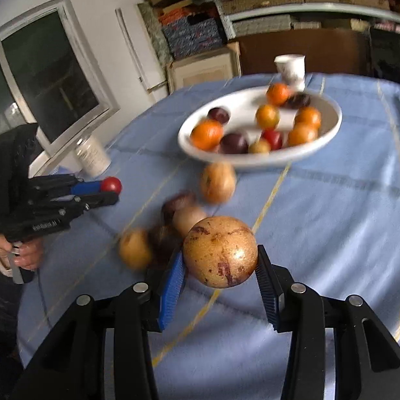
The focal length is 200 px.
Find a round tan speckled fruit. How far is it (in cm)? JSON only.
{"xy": [220, 252], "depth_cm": 10.0}
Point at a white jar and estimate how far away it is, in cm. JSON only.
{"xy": [91, 155], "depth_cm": 35.6}
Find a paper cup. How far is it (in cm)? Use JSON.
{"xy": [291, 67], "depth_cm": 36.5}
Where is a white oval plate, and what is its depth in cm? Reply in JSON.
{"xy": [187, 138], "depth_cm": 29.6}
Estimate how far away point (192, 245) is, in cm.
10.6
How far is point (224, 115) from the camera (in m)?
0.327
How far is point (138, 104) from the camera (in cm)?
136.8
